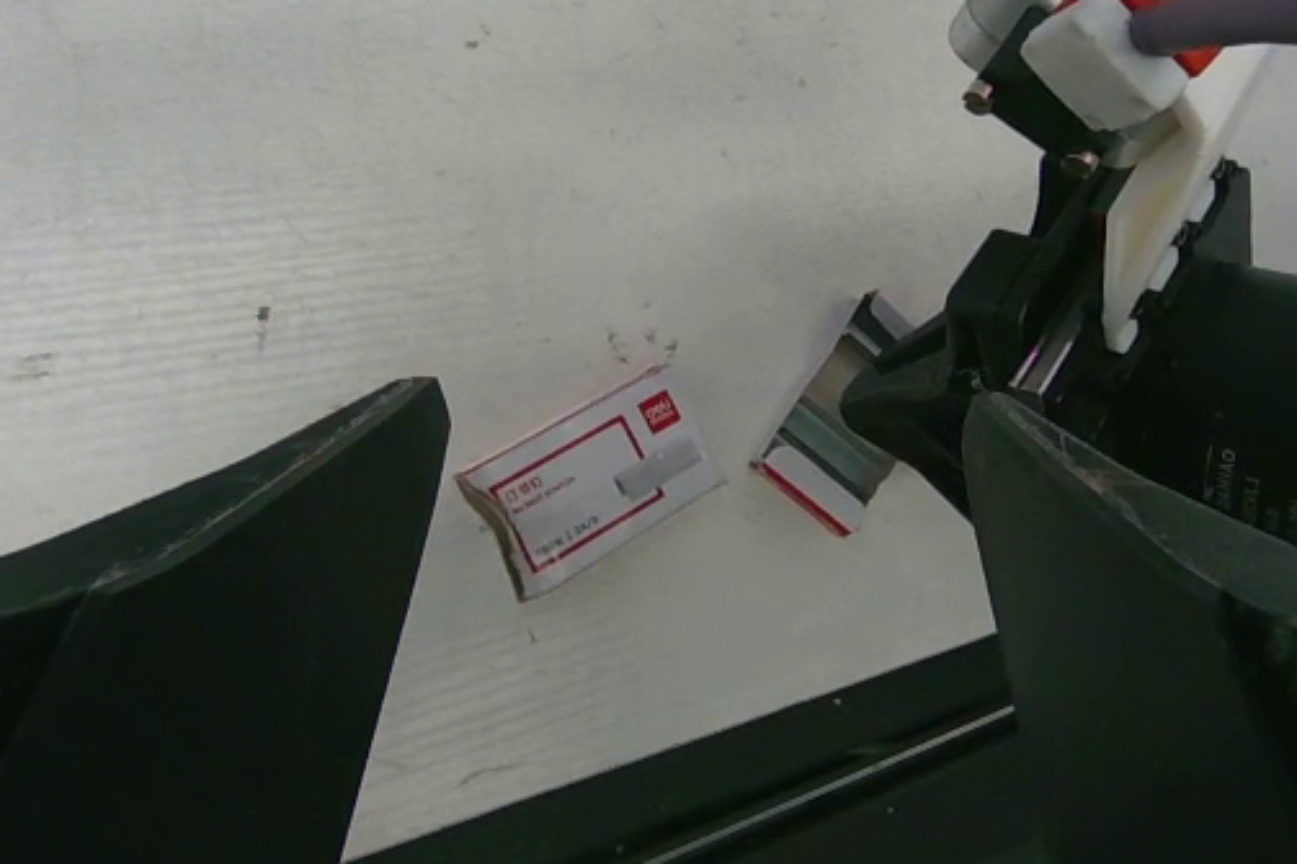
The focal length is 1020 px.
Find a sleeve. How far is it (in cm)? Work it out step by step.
Position in the image: (591, 483)
Endpoints: (496, 536), (695, 426)
Size in the image = √((695 - 496)² + (536 - 426)²) = 227 px
True size ≈ 6.3 cm
Distance = focal length × true size / size in the image = 1020 × 6.3 / 227 = 28.3 cm
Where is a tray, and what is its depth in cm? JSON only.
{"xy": [818, 447], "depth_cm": 31.7}
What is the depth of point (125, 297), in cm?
25.4
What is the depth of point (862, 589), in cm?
32.3
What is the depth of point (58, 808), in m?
0.068
